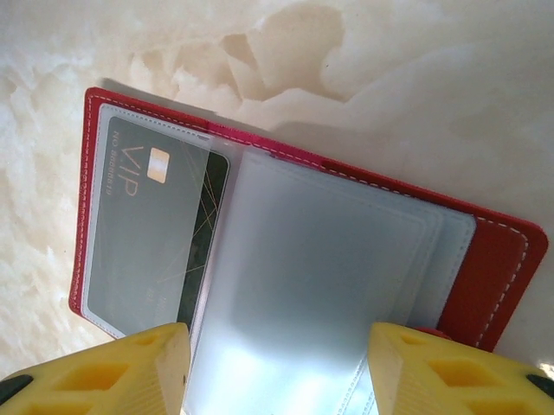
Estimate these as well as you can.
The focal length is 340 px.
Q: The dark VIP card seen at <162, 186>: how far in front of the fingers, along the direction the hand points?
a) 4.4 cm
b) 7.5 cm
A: a
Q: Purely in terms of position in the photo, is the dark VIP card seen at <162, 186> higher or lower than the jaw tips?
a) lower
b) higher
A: b
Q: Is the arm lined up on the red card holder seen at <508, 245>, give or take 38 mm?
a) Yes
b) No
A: b
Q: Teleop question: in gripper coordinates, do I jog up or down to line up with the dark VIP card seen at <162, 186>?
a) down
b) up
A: b
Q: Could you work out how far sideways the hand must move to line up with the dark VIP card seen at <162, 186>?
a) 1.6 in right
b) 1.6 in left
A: b
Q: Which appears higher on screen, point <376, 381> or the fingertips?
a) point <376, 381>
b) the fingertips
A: b
